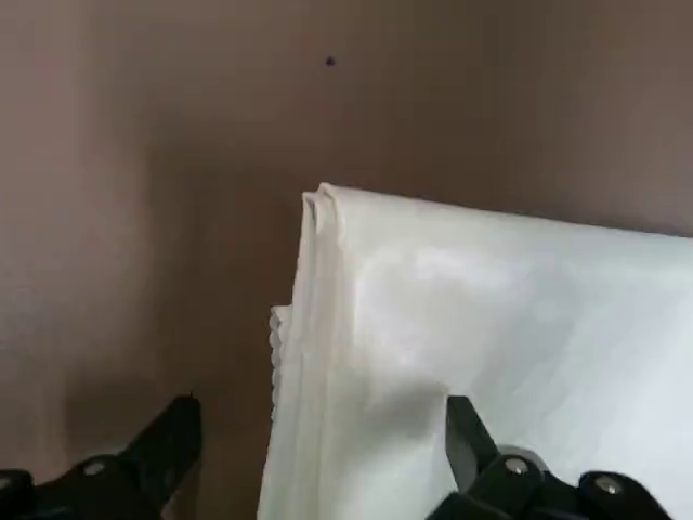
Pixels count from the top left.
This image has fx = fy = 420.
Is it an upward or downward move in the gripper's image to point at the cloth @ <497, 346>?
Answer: up
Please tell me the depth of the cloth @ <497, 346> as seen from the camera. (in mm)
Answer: 167 mm
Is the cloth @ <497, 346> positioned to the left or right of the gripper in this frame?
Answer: right
